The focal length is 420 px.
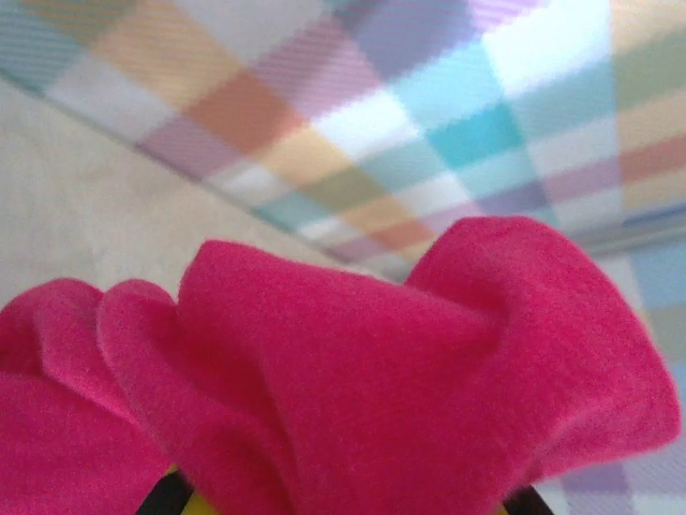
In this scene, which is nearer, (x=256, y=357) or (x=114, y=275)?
(x=256, y=357)

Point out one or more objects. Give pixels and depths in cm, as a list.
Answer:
- checked wall [451,129]: 44.2 cm
- fabric [429,365]: 7.7 cm

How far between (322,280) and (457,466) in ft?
0.145

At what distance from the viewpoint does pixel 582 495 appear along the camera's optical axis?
0.636 meters

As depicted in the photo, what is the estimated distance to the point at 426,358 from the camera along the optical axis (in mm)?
78

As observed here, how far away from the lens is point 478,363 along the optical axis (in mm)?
76

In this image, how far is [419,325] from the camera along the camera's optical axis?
0.266ft

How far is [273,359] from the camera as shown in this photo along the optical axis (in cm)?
8.1

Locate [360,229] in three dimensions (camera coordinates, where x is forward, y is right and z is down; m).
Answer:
(0.649, 0.037, -0.046)

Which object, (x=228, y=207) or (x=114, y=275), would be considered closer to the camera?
(x=114, y=275)

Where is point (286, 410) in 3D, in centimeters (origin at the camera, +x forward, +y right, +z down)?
(7.5, -0.9, 2.7)

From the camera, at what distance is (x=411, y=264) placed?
803mm

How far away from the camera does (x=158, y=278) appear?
424mm

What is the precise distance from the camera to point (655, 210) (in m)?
0.644

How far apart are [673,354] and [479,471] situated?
75.6 centimetres

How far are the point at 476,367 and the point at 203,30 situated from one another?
0.339 m

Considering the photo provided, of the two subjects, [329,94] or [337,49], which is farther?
[329,94]

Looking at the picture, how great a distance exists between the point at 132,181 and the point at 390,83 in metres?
0.273
